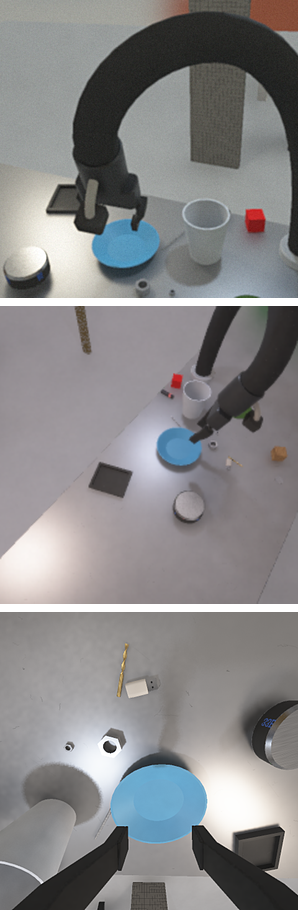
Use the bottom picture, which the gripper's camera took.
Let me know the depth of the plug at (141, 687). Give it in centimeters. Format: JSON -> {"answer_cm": 17.7}
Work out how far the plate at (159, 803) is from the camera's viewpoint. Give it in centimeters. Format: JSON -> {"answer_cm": 24.5}
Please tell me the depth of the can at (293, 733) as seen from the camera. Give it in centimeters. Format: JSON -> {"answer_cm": 17.4}
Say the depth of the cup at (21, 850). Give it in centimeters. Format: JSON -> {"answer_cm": 15.7}
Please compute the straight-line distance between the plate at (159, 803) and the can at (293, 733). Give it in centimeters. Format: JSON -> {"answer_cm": 19.5}
